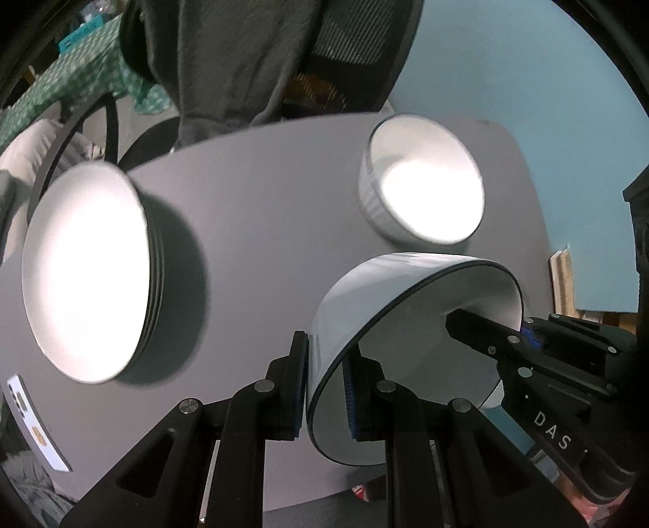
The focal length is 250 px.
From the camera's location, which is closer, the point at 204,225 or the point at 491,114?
the point at 204,225

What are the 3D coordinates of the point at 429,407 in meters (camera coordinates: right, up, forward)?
(0.036, -0.046, 0.072)

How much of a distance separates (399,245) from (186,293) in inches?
6.53

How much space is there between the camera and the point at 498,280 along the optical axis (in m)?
0.12

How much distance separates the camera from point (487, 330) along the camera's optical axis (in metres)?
0.11

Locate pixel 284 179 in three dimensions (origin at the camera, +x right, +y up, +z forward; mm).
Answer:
(-30, 70, 176)

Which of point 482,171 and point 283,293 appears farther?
point 482,171

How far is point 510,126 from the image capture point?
28.5 centimetres

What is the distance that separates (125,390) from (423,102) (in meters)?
0.71

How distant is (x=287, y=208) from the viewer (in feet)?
0.58

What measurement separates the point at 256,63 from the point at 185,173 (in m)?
0.22

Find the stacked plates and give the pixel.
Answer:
(85,280)

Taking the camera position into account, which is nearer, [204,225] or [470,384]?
[470,384]

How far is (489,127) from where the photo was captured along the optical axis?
0.756 feet

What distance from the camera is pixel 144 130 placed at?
0.70 metres

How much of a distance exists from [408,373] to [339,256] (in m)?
0.09

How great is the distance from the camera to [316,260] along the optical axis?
179 mm

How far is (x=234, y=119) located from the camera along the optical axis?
0.34m

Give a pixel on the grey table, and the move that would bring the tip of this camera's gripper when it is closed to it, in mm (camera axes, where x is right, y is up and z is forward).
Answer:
(264,228), offset (-42, 67, 41)
